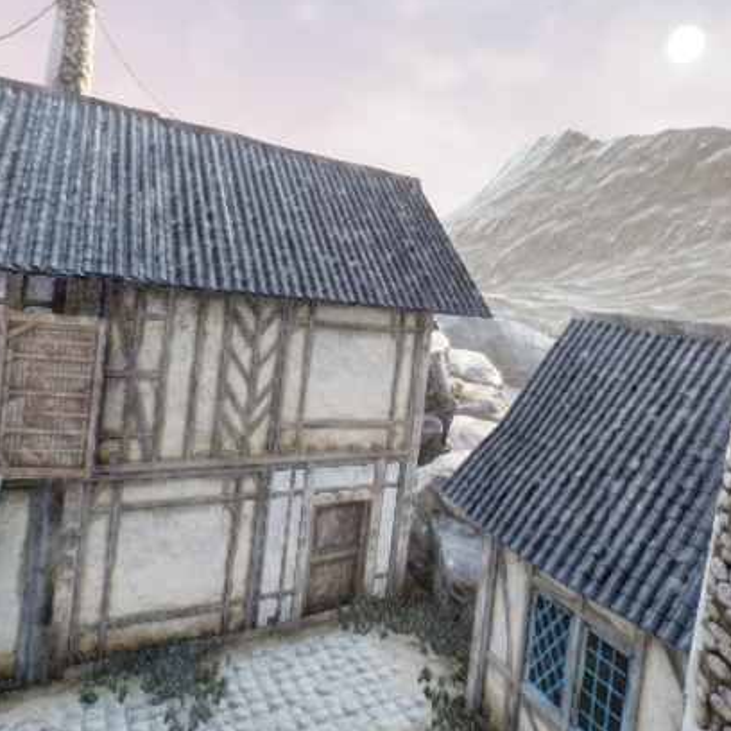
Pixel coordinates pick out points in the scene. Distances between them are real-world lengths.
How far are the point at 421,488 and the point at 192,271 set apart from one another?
709 centimetres

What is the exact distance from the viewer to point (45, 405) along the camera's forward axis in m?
8.32

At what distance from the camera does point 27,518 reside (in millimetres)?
8719

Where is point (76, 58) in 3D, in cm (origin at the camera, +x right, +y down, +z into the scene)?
(-644, -696, 1298)

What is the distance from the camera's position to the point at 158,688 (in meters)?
9.19

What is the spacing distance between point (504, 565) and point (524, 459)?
1.47m

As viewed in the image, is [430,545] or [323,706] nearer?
[323,706]

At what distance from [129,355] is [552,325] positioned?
5251 centimetres

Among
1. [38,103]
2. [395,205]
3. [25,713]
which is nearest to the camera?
[25,713]

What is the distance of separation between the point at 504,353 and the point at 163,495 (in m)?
30.4

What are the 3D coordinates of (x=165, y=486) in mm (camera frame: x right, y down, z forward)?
(-3015, 1803, 9472)

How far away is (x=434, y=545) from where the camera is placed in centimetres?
1240

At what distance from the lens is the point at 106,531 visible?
30.3ft

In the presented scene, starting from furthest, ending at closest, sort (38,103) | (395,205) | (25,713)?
1. (395,205)
2. (38,103)
3. (25,713)

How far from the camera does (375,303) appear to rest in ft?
32.3

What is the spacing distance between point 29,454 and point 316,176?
7119mm

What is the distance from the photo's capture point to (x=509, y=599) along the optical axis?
8.15 m

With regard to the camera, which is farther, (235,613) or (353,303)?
(235,613)

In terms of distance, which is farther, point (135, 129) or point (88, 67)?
point (88, 67)

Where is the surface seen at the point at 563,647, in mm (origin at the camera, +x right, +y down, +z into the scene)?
(2476, 3439, 7242)

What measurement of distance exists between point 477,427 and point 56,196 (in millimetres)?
17446

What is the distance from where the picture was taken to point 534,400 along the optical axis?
895 cm

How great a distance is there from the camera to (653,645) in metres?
6.10
